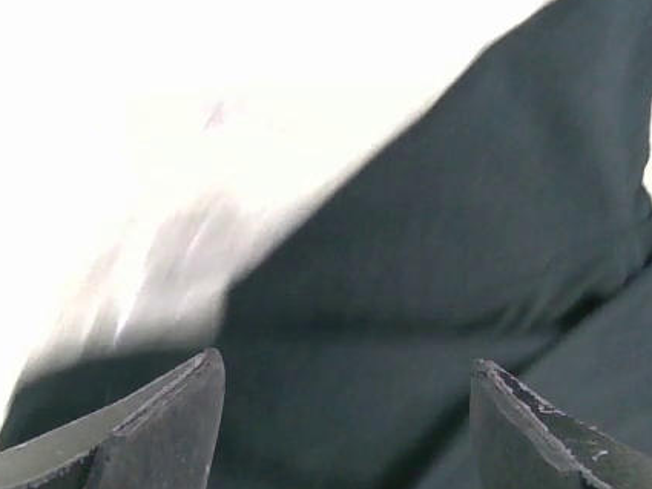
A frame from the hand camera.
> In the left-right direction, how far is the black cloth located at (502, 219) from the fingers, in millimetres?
right: 65mm
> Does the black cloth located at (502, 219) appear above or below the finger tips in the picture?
above
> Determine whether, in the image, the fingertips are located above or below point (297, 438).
above
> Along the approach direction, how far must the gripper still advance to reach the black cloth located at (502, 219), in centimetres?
12.1cm
